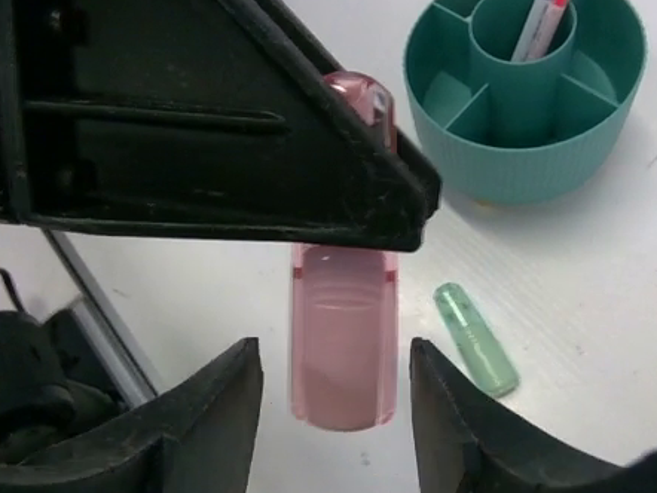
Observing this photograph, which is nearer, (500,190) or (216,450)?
(216,450)

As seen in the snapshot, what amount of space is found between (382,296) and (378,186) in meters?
0.029

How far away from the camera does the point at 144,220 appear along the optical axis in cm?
12.4

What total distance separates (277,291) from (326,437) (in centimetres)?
11.7

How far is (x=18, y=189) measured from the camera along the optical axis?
119 mm

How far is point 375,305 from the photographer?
0.139 meters

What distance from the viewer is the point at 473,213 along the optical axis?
0.435 m

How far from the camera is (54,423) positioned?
0.338 meters

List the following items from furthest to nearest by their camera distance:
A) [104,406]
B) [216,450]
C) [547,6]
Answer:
[104,406]
[547,6]
[216,450]

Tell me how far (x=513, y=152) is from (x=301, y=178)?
9.83 inches

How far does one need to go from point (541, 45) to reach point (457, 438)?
0.338 metres

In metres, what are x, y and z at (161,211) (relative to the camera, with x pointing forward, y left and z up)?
(0.126, 0.035, 0.007)

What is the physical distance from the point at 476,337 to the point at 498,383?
0.034 metres

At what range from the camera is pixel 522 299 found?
39.9 cm

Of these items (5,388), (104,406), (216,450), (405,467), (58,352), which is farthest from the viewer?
(58,352)

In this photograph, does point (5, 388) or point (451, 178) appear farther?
point (451, 178)

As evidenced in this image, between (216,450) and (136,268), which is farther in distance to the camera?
(136,268)

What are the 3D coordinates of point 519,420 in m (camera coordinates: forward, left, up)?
(0.090, -0.030, -0.028)

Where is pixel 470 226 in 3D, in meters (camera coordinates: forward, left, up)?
(0.431, -0.106, 0.015)

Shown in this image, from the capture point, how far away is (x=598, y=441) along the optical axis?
0.351 metres

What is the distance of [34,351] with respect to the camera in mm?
345

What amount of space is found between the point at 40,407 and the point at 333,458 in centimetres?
18.3

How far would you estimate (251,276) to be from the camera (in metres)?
0.461
